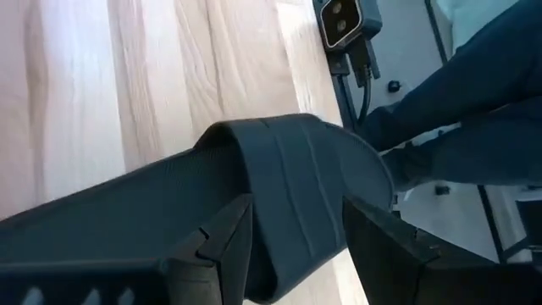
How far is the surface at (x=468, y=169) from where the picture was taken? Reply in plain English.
Around 59 centimetres.
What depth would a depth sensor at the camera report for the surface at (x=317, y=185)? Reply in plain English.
18 centimetres.
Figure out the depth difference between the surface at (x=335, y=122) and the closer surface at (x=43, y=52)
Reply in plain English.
Something like 8 centimetres.
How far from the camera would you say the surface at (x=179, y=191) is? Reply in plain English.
About 16 centimetres from the camera.
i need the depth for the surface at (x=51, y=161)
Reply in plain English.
I'd say 16 centimetres.
